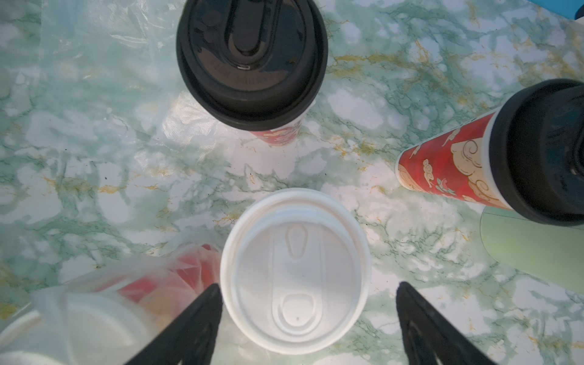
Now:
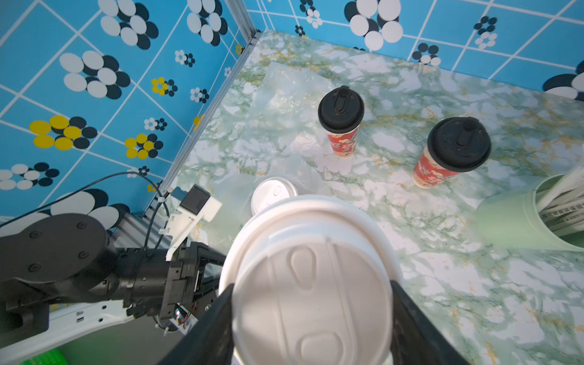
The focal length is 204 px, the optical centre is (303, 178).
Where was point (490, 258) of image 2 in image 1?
[494, 282]
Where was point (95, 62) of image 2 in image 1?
out of view
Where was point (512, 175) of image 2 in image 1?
hidden
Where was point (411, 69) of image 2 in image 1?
out of view
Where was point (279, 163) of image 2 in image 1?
[149, 164]
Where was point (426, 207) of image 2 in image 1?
[416, 221]
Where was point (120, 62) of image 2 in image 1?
out of view
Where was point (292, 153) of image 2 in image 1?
[171, 141]
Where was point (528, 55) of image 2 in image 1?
out of view
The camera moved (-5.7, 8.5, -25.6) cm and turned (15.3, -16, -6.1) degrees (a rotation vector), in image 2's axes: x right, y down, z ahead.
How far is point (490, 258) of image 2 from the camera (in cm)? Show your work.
Same point in image 1: (494, 282)
Lens distortion: small, but non-square pixels can throw off triangulation
Depth: about 42.0 cm
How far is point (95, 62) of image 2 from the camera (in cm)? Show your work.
Same point in image 1: out of view, so can't triangulate
Depth: about 44.0 cm
